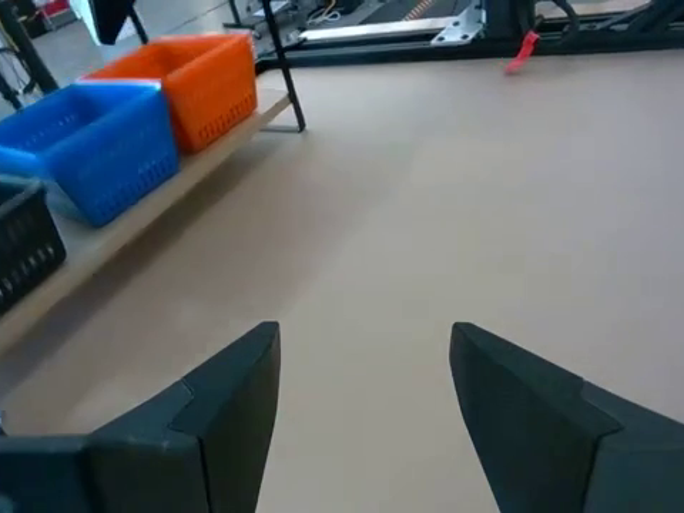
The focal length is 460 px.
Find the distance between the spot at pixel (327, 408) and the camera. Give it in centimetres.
27.5 cm, roughly.
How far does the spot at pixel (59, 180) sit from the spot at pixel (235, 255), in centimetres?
That's roughly 14.8 cm.
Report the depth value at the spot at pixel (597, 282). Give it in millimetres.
The camera is 320 mm from the spot at pixel (597, 282).
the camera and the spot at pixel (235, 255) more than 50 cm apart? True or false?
false
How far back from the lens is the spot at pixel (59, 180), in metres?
Its depth is about 0.335 m.
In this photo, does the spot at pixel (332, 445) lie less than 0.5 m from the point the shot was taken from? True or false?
true
